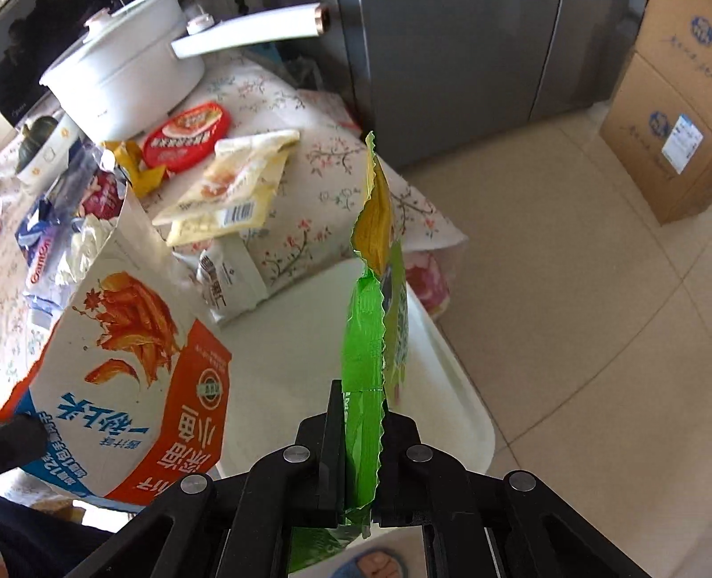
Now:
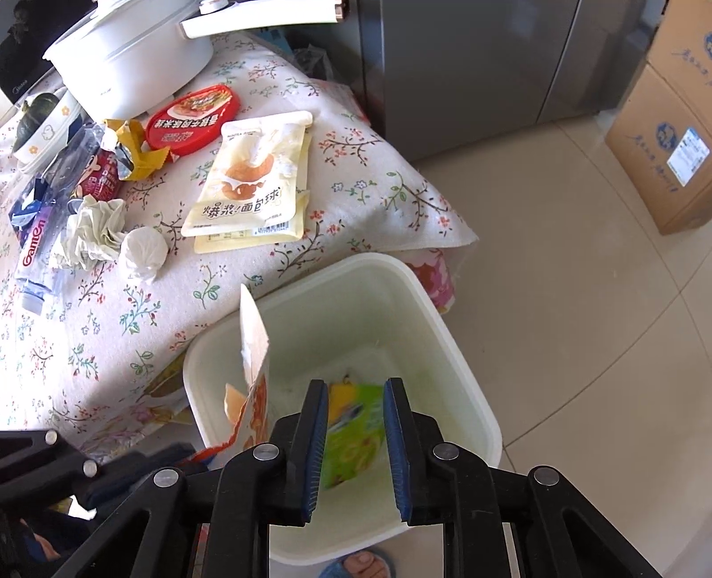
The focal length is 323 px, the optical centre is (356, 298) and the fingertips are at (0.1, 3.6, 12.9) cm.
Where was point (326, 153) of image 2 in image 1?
[313, 164]
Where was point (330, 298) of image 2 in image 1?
[323, 302]
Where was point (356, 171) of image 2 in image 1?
[341, 180]
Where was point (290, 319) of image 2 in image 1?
[287, 324]
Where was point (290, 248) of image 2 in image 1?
[280, 257]
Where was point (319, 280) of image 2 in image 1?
[310, 286]
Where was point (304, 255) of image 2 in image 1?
[294, 263]
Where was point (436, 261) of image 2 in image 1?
[427, 262]
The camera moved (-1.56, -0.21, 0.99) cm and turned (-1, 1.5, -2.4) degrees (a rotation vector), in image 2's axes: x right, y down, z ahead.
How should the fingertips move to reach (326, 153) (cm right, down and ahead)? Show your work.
Match in image 1: (313, 164)
Lens distortion: too large to triangulate
Depth by eye ≈ 26.2 cm
Right of the camera ≈ -2.6 cm
Down from the camera ≈ -12.7 cm
Offset = (right, down, depth) − fingertips = (-2.6, -12.7, 26.2) − (0.1, 3.6, 12.9) = (-2.7, -16.3, 13.3) cm
If I closed now, would that point be between the fingertips? no
